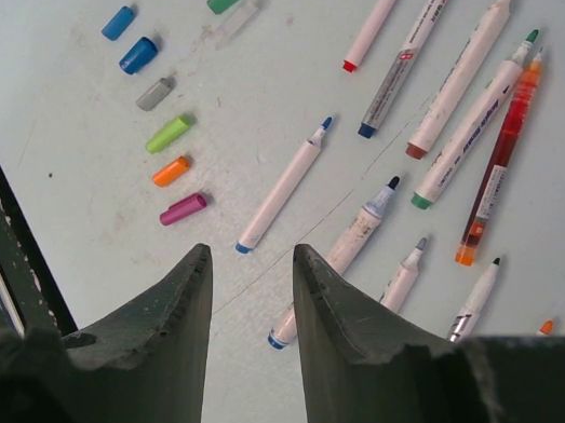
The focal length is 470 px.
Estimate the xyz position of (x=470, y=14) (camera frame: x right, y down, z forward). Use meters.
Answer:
(0.107, -0.113, 0.269)

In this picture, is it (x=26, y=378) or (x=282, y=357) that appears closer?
(x=26, y=378)

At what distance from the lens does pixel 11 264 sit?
1.513ft

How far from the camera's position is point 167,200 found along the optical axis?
1.214ft

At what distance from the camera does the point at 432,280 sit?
0.28 m

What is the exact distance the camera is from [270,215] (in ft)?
1.06

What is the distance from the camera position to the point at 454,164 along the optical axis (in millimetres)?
268

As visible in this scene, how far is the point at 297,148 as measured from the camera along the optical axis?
1.046 feet

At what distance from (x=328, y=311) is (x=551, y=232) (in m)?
0.21

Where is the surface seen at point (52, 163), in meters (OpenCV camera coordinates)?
(-0.222, -0.046, 0.432)

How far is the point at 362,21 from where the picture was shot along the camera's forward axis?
11.68 inches

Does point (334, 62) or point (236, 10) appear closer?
point (334, 62)

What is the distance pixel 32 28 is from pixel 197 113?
228 millimetres

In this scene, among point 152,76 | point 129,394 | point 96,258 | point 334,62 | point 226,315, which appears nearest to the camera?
point 129,394

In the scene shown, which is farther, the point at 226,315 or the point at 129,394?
the point at 226,315

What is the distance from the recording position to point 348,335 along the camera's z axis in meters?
0.08

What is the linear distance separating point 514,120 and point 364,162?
8.7cm

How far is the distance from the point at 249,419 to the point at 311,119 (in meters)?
0.22

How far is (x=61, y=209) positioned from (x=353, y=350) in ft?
1.37

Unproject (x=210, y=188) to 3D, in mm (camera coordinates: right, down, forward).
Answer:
(-55, -18, 351)

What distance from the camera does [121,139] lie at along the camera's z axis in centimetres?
39.1

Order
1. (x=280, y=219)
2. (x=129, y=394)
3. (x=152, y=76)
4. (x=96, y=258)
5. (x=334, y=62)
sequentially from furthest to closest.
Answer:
(x=96, y=258)
(x=152, y=76)
(x=280, y=219)
(x=334, y=62)
(x=129, y=394)

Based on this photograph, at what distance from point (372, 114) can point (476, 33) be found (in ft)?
0.23
